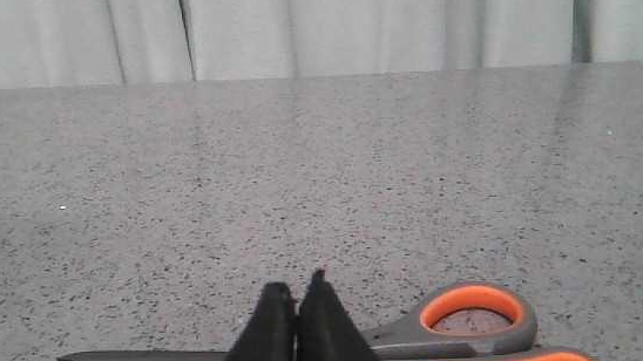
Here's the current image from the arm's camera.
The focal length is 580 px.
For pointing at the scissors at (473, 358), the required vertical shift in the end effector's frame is down.
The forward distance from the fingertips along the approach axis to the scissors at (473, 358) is 75 mm.
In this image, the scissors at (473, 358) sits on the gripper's right.
